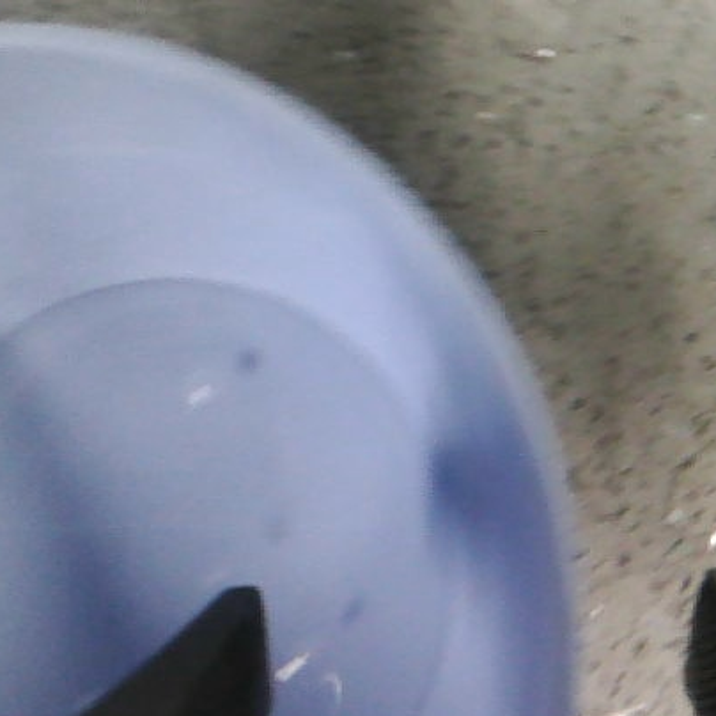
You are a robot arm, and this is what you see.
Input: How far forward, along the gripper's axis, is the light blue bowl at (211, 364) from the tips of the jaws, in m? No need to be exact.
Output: approx. 0.06 m
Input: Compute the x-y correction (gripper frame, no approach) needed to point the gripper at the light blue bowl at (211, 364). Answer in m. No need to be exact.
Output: left: 0.05 m; up: 0.02 m
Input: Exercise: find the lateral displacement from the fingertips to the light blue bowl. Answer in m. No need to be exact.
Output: left: 0.05 m
